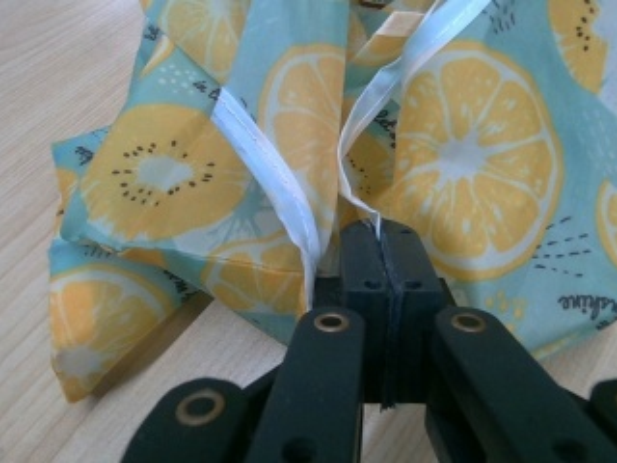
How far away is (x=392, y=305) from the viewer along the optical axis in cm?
7.8

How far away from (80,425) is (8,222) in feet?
0.28

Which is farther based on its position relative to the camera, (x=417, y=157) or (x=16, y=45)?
(x=16, y=45)

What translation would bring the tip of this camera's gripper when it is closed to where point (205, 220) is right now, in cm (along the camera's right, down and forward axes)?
(-4.4, -1.0, 0.2)

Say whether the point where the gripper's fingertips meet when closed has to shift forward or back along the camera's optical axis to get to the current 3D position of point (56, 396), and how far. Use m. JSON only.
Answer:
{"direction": "forward", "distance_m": 0.019}

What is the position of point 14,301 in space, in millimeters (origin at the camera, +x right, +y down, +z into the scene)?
(-102, 24, 150)

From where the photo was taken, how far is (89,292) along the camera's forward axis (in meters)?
0.11

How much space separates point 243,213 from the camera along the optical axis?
0.365 feet

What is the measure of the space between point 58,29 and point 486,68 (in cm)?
21.0

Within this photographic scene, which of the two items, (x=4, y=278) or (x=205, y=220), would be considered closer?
(x=205, y=220)

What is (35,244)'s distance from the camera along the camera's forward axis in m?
0.16

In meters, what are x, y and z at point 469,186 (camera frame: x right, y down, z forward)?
(0.043, -0.012, 0.110)

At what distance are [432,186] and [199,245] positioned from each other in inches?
2.46

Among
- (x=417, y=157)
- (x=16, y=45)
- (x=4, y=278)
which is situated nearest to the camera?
(x=417, y=157)

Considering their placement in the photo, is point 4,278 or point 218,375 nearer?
point 218,375

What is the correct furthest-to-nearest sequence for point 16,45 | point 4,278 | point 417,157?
point 16,45
point 4,278
point 417,157

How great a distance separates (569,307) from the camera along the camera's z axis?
9.7 cm

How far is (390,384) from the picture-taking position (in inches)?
3.17

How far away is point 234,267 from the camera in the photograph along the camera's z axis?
0.349 ft

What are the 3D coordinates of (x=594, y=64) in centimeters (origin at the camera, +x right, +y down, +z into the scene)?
(8.6, -5.0, 12.0)

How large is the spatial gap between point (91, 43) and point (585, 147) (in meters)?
0.22

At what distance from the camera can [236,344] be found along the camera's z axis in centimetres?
13.1

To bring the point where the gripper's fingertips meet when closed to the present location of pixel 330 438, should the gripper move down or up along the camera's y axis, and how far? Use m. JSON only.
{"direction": "down", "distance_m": 0.017}

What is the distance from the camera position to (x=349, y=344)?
6.5 centimetres

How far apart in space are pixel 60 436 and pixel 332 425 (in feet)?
0.37

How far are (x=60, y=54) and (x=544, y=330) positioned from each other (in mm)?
234

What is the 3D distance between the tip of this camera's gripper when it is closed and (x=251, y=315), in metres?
0.04
